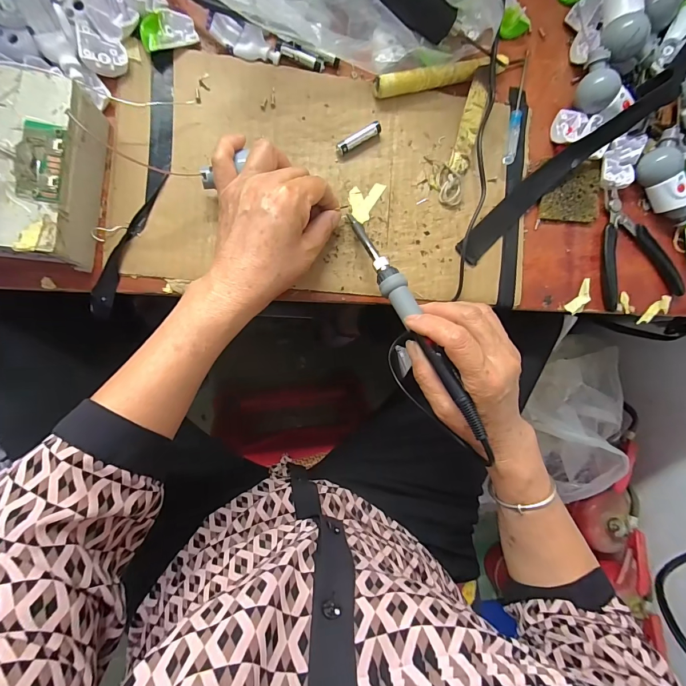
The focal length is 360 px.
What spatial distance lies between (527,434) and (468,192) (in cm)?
22.2

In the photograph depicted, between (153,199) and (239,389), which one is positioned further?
(239,389)

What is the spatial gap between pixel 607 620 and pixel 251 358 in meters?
0.901

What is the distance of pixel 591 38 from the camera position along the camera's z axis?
0.352m

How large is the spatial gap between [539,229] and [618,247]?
0.290 feet

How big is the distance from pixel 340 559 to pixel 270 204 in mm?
242

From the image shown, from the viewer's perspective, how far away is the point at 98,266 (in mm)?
296

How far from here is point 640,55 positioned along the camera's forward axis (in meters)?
0.332

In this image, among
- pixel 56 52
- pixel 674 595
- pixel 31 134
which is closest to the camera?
pixel 31 134

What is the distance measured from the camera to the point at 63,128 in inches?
9.67

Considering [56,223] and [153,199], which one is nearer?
[56,223]

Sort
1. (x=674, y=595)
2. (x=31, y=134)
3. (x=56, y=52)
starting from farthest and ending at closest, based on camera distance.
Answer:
(x=674, y=595), (x=56, y=52), (x=31, y=134)

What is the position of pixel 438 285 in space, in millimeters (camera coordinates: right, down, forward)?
(89, -53, 337)

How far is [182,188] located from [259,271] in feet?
0.394

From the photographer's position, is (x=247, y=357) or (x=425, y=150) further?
(x=247, y=357)

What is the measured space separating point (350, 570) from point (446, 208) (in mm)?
304

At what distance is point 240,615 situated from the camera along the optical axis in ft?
0.616

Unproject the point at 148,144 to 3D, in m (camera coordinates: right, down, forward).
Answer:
(-0.159, -0.162, 0.296)

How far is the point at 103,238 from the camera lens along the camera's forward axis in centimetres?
29.4

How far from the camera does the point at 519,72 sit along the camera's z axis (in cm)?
35.0

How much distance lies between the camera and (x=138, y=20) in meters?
0.288

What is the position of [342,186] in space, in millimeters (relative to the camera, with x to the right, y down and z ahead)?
(-1, -140, 325)

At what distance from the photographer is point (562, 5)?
0.356 meters
